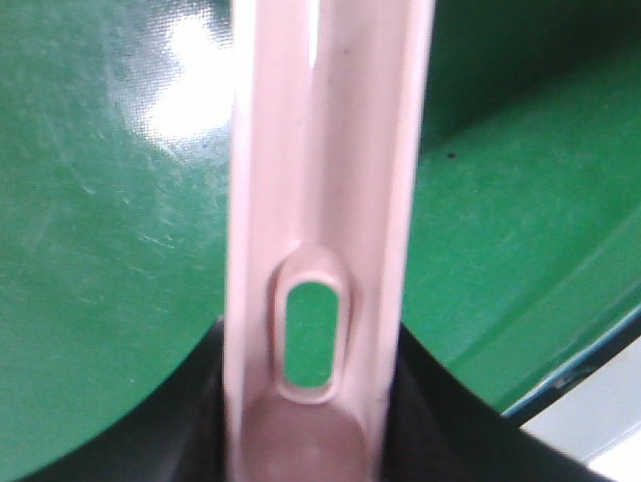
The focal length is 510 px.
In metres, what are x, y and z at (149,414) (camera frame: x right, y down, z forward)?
(-0.025, 0.026, 0.077)

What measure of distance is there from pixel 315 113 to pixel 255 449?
70mm

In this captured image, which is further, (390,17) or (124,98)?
(124,98)

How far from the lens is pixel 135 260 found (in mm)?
214

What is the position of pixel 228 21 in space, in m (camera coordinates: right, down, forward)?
(-0.029, -0.069, 0.158)

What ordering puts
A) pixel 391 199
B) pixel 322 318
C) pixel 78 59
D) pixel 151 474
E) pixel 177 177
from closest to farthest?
pixel 151 474
pixel 391 199
pixel 78 59
pixel 177 177
pixel 322 318

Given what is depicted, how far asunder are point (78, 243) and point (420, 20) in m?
0.172

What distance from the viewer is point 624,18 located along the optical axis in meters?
0.150

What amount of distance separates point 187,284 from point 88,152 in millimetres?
68

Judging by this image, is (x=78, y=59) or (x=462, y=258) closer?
(x=78, y=59)

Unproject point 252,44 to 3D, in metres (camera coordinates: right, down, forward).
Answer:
(-0.013, -0.036, 0.094)

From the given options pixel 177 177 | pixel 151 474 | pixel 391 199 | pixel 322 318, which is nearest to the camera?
pixel 151 474

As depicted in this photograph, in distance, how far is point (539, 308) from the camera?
0.215 metres

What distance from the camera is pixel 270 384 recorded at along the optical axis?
8.6 cm

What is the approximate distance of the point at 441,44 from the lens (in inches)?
6.17

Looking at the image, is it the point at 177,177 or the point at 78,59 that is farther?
the point at 177,177

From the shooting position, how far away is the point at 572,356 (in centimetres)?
23.2

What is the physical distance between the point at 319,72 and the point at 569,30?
89 mm

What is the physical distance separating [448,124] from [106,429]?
5.39 inches

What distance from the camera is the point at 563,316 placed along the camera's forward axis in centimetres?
21.8

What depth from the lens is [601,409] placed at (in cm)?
21.6

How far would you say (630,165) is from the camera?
6.92 inches

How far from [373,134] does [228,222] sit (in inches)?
4.19
